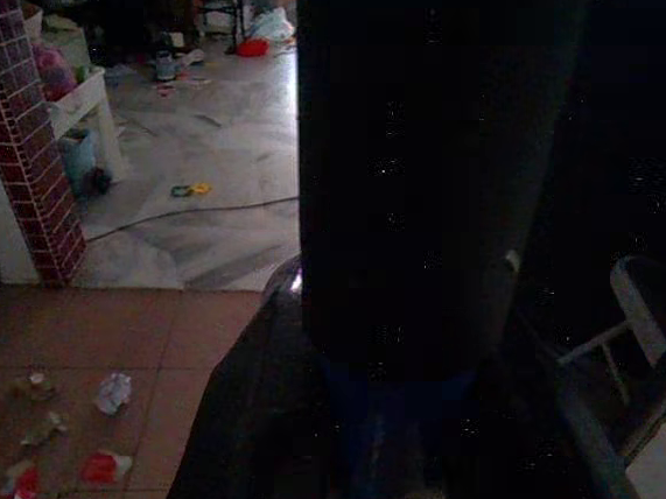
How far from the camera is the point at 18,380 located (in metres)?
1.025

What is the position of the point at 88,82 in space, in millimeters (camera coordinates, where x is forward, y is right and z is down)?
(1438, -757, -517)

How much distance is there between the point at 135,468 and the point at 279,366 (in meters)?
1.002

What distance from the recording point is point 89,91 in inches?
57.03

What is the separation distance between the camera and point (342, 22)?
5.6 cm

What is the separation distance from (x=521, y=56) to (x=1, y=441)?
1169 millimetres

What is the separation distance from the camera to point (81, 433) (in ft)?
3.098

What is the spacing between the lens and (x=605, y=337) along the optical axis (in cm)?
100.4

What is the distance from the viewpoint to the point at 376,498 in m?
0.072

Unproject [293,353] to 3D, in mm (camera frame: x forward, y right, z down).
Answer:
(64, -5, 14)

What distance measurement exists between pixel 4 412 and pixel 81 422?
0.165 meters

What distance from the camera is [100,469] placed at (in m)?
0.889

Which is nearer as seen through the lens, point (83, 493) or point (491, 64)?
point (491, 64)

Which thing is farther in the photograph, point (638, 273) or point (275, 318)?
point (638, 273)

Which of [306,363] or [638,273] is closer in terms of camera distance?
[306,363]

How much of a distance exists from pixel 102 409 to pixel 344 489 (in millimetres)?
1067

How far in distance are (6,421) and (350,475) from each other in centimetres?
115.3

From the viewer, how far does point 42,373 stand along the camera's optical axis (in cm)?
104.3

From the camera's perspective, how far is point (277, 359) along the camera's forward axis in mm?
63

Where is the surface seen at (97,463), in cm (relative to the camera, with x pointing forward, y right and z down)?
(89.6, -45.1, 41.0)
